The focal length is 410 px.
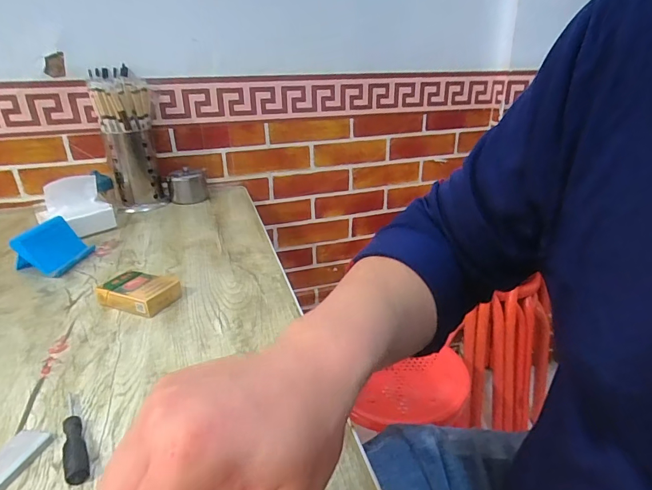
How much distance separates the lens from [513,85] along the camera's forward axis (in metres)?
1.123

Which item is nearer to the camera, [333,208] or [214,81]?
[214,81]

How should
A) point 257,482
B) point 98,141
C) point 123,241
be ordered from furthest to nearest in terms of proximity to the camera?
point 98,141 → point 123,241 → point 257,482

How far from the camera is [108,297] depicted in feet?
1.678

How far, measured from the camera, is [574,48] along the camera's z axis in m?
0.242

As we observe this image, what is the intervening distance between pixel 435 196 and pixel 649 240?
0.631ft

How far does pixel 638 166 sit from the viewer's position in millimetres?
215

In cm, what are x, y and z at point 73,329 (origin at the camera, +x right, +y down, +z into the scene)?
(-28.9, 9.6, 47.3)

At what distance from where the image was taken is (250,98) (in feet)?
3.154

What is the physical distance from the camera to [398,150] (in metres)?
1.158

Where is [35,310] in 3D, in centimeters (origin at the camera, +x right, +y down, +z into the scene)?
(-35.8, 8.1, 51.0)

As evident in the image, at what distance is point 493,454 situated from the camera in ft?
1.396

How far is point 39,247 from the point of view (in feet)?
1.959

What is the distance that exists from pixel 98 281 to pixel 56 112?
0.469 metres

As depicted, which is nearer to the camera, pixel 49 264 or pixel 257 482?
pixel 257 482

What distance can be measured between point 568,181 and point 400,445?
0.324m

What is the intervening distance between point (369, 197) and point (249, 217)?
0.479 metres

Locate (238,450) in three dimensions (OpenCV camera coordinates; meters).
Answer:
(-0.035, 0.084, 0.168)

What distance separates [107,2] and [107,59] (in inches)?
9.00

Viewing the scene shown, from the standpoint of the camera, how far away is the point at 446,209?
1.220ft

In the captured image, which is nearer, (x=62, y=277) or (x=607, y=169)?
(x=607, y=169)

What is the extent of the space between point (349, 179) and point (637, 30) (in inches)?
36.86

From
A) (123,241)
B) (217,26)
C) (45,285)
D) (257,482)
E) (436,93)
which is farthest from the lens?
(436,93)
